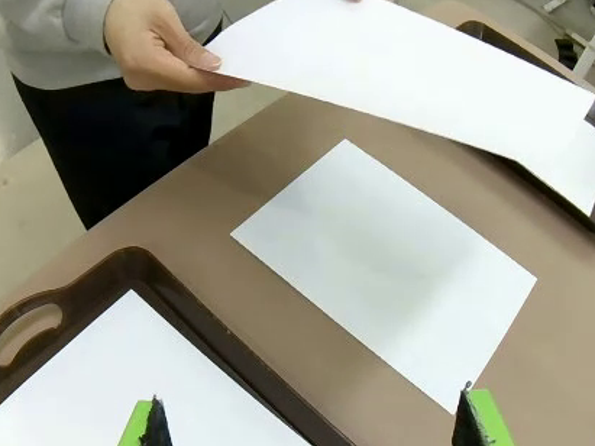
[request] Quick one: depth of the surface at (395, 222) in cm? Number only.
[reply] 59.6
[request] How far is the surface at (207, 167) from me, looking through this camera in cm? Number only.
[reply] 60.2
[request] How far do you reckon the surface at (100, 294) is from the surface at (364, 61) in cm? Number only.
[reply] 32.5
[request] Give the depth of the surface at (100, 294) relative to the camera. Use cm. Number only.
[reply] 48.3
